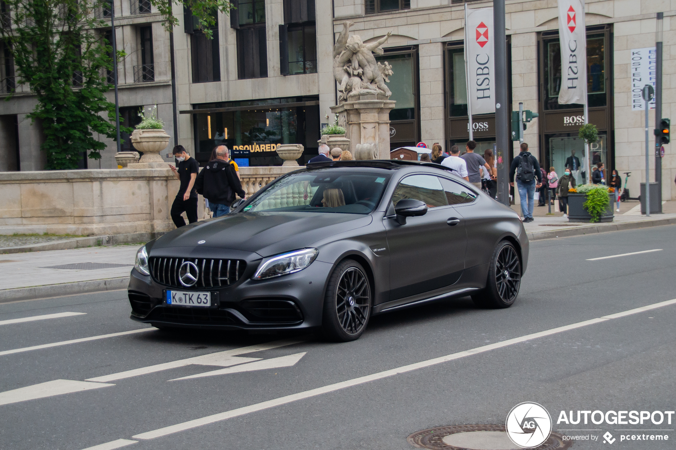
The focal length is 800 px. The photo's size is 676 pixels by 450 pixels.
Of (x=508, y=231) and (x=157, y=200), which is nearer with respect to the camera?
(x=508, y=231)

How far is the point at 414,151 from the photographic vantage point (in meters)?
31.2

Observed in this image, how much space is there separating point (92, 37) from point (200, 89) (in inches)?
277

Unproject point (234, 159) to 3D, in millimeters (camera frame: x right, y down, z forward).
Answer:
(-6024, -3779, 46188)

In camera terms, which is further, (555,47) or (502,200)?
(555,47)

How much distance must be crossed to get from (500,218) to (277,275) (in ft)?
10.6

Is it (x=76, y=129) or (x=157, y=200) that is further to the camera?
(x=76, y=129)

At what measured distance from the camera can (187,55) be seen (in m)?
45.8

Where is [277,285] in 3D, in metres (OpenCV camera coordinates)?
(-0.46, 0.46, 6.01)

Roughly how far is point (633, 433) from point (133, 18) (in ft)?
154

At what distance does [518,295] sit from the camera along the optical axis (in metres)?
9.33

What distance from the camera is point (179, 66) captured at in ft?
151

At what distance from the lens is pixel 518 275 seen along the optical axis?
8.60m

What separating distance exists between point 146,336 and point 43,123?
37821 mm

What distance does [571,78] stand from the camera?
29.5 meters

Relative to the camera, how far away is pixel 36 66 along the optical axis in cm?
4056

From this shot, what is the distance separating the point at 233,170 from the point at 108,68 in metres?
32.9

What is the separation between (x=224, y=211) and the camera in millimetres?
12906

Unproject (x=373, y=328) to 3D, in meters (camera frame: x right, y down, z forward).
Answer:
(0.32, 0.94, 7.23)

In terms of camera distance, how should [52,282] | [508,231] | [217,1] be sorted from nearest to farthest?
[508,231] < [52,282] < [217,1]

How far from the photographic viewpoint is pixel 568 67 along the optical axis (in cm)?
2917

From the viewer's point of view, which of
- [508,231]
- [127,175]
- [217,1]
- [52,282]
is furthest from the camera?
[217,1]

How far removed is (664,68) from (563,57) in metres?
9.02
